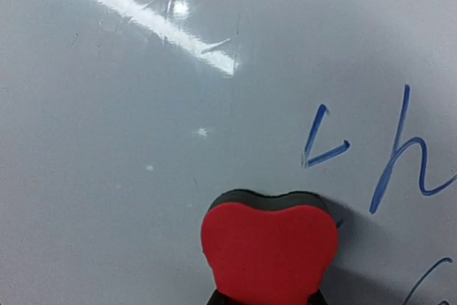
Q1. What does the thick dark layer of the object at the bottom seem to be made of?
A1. It seems to be made of felt or foam.

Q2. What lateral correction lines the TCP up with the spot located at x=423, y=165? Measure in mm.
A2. 54 mm to the right.

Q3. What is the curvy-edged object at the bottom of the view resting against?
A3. The whiteboard

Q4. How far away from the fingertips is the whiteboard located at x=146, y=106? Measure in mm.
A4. 74 mm.

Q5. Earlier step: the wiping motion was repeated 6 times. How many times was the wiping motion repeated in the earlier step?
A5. The wiping motion was repeated 6 times.

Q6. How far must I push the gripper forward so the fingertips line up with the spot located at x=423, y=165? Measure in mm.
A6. 23 mm.

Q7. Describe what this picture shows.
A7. A red and dark grey eraser is held against a shiny whiteboard that has blue marker strokes on the right.

